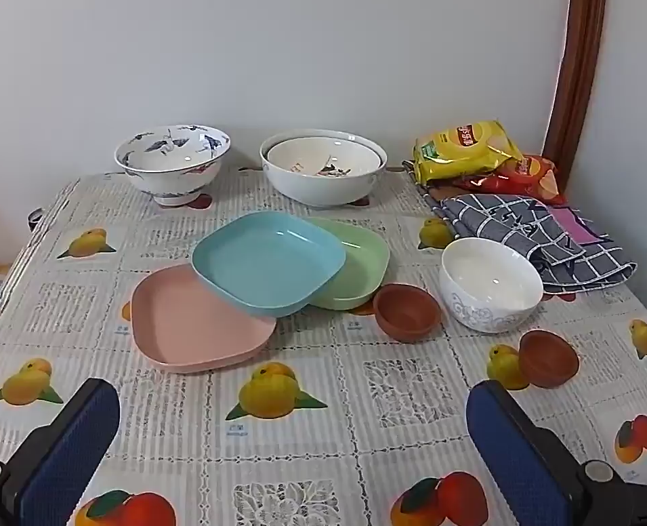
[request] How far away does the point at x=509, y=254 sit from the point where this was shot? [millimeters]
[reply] ~465 millimeters
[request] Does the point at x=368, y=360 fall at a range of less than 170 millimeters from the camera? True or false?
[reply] False
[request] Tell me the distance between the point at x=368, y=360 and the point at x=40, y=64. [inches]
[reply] ~27.6 inches
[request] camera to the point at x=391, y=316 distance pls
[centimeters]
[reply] ~42.7 centimeters
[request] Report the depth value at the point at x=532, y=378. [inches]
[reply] ~14.5 inches
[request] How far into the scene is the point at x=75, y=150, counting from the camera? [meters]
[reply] ~0.644 meters
